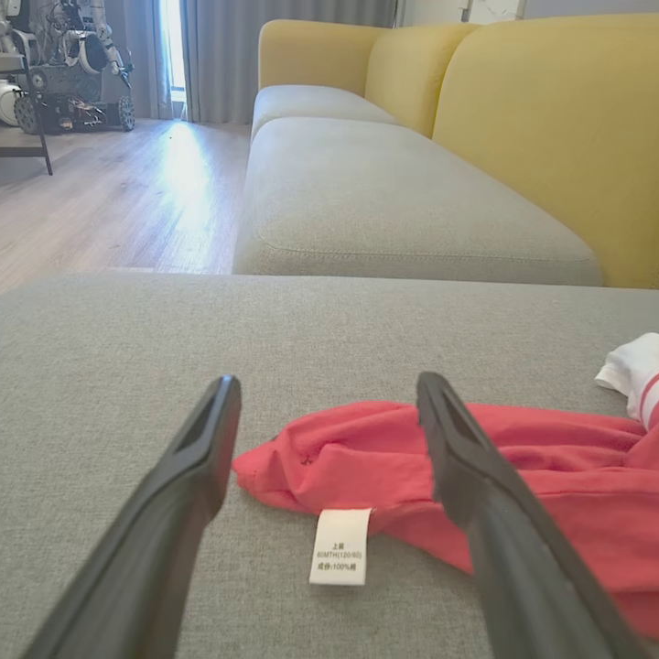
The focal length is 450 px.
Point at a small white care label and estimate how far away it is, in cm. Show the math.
Pixel: (340, 541)
Opposite edges: (336, 584), (343, 510)
Apparent span = √((343 − 336)² + (584 − 510)²) = 74 px
Physical span ≈ 3.0 cm
Distance from the camera = focal length × physical span ÷ apparent span = 450 × 3.0 ÷ 74 = 18.2 cm
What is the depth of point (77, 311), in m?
0.368
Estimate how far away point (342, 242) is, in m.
0.623
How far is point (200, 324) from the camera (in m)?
0.356
